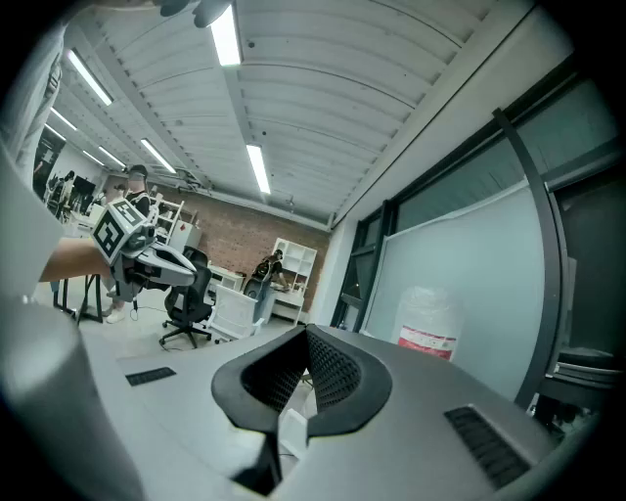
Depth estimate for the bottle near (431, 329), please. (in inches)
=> 13.9
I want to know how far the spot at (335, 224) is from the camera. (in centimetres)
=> 342.8
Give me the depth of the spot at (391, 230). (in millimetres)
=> 1800
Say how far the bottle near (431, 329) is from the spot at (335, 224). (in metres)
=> 3.199
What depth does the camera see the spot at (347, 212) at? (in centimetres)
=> 270.3
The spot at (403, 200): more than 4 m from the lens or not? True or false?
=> false
